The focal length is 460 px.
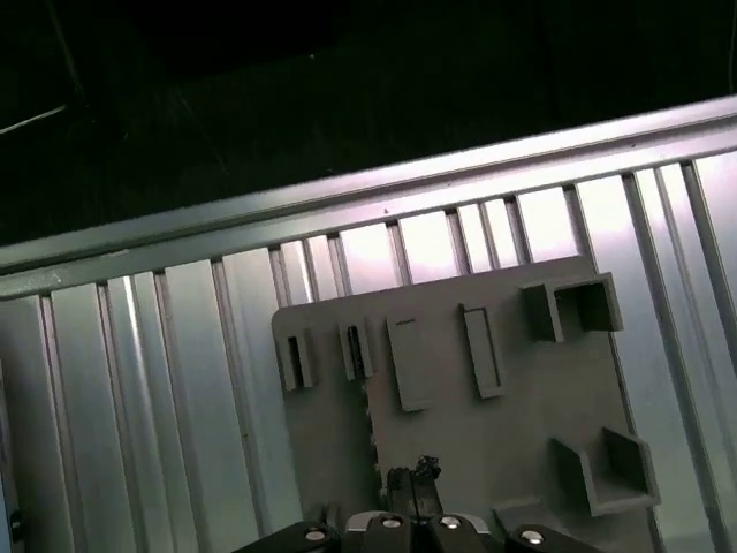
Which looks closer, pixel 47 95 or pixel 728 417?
pixel 728 417

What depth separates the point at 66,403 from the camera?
0.29 m

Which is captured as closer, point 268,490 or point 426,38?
point 268,490

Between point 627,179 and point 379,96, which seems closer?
point 627,179

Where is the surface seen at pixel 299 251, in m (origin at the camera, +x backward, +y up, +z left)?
(-0.298, 0.019, 0.045)

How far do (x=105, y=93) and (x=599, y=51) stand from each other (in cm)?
123.2

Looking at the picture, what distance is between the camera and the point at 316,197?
29.7cm

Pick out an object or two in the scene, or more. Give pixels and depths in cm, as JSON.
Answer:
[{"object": "fixture plate", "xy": [484, 445], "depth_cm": 28.3}, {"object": "slatted metal table", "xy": [173, 379], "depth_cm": 29.2}]

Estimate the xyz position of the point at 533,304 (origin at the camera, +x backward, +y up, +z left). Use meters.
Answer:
(-0.274, -0.014, -0.100)

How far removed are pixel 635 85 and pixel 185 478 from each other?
126.4cm

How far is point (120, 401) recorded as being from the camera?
29.1 centimetres

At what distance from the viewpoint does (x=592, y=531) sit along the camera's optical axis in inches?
11.05

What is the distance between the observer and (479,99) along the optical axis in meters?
1.11

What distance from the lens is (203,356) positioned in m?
0.29

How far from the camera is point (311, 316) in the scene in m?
0.29

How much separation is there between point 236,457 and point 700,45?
1391 millimetres

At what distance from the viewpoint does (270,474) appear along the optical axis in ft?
0.95

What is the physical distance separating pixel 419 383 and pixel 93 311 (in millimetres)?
215
